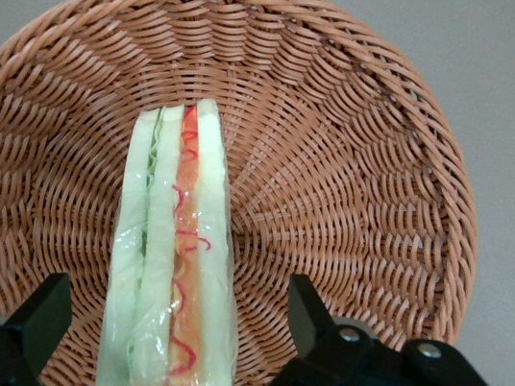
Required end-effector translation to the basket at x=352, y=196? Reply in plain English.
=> Estimate: 10.2 cm to the right, 1.8 cm up and 7.4 cm forward.
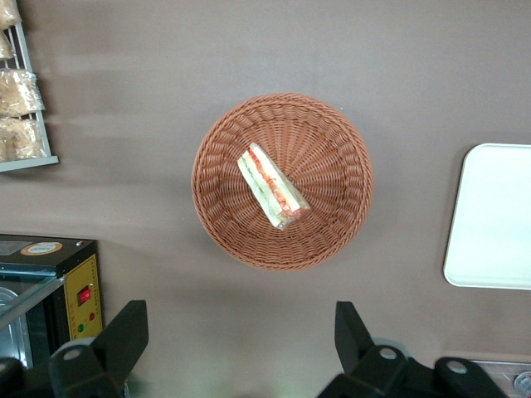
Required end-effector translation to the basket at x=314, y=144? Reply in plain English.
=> Estimate: 9.2 cm to the right, 8.6 cm up and 39.9 cm forward.
